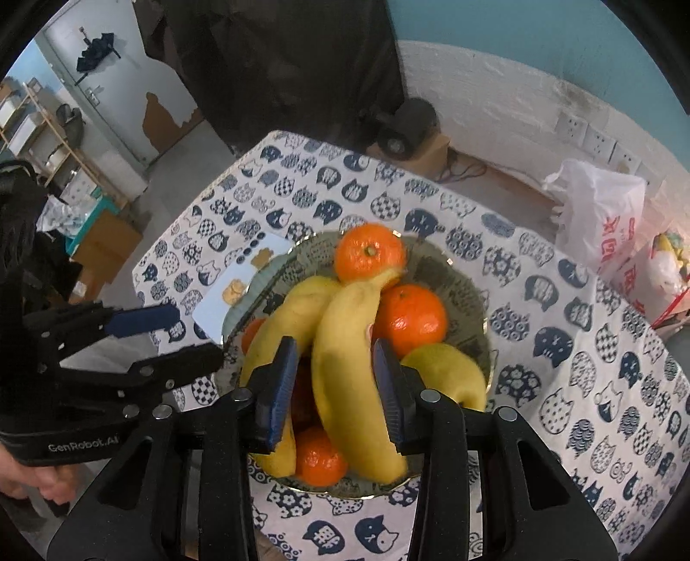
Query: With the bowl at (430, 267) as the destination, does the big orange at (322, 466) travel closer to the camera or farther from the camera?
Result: farther
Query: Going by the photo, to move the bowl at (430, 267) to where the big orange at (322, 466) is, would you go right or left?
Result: left
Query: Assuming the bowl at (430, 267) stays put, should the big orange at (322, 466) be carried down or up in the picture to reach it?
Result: up
